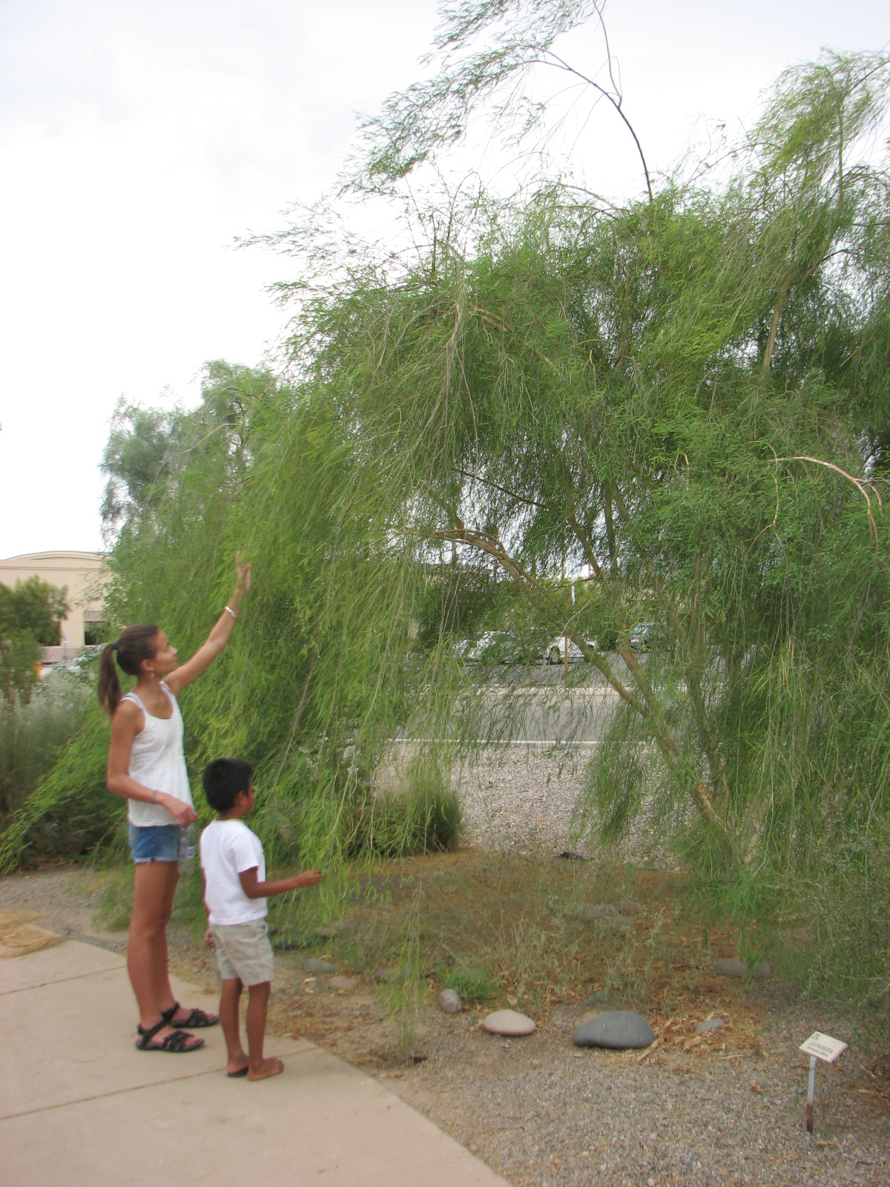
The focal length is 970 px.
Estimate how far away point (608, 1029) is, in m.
3.938
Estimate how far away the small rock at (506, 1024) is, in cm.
412.5
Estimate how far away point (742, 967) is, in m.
4.770
